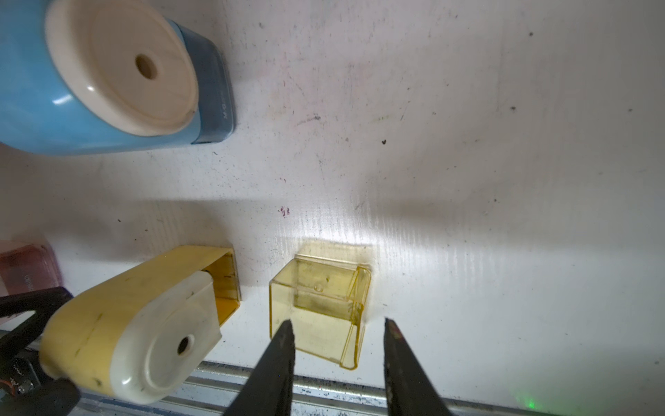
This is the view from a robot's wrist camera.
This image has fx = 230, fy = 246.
### What is the Euclidean distance from the gripper fingertips to the yellow pencil sharpener located at (130,337)?
9.5 centimetres

